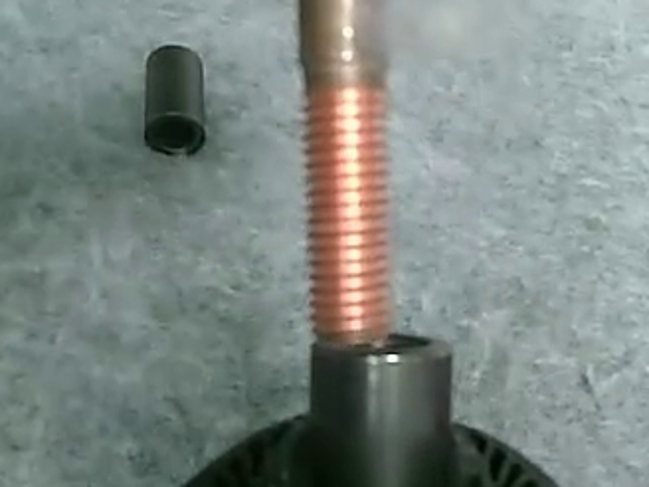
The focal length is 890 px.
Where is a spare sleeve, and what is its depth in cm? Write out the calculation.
Location: (177, 99)
Edge pixels: (145, 99), (204, 99)
Apparent span = 204 − 145 = 59 px
True span ≈ 1.7 cm
Depth = focal length × true span ÷ apparent span = 890 × 1.7 ÷ 59 = 25.6 cm
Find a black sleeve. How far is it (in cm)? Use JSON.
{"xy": [380, 452], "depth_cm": 11.3}
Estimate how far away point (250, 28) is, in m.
0.317
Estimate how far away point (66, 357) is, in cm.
21.6
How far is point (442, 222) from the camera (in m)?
0.271
